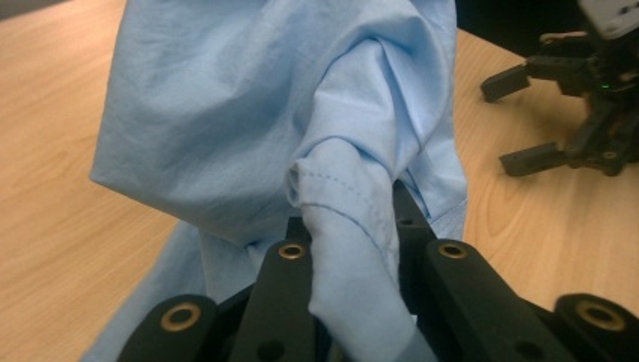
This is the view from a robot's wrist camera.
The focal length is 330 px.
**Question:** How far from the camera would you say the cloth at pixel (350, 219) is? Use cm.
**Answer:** 7.3

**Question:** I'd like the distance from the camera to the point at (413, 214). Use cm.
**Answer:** 9.0

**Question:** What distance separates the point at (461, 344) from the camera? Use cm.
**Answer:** 5.4

